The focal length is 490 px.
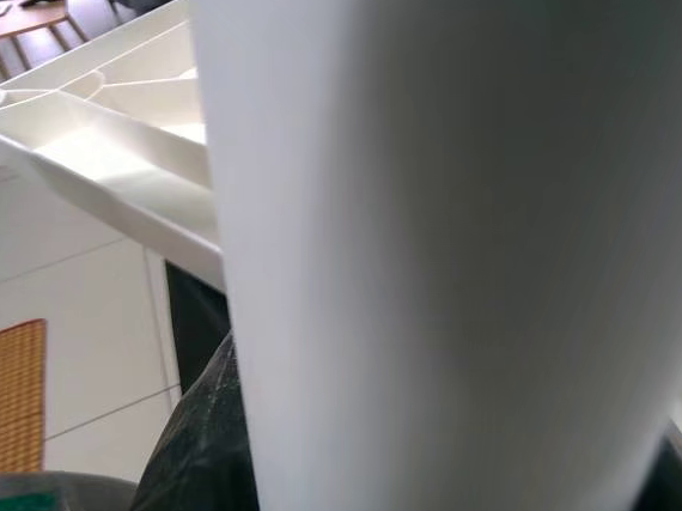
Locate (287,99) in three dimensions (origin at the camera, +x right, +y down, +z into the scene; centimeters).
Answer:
(-0.5, -1.6, 4.9)

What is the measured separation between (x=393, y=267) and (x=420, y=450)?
21mm

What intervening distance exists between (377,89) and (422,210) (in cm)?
1.2

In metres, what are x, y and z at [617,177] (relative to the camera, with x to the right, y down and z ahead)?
(0.025, -0.007, 0.044)

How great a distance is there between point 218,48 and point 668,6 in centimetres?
4.7

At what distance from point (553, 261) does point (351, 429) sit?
2.7 cm

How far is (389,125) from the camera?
0.043m

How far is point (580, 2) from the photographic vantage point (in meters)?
0.040

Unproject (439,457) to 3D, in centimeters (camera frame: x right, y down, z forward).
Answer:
(1.1, 2.2, 5.3)

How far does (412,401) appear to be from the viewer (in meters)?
0.049

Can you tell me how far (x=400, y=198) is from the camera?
0.045 m

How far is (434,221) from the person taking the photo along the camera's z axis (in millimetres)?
45

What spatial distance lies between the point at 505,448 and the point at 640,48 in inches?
1.62

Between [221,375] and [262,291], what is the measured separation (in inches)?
0.58

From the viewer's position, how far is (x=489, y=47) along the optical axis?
0.040 metres

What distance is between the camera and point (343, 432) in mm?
53

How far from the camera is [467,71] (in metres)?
0.041

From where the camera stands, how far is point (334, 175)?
0.047m
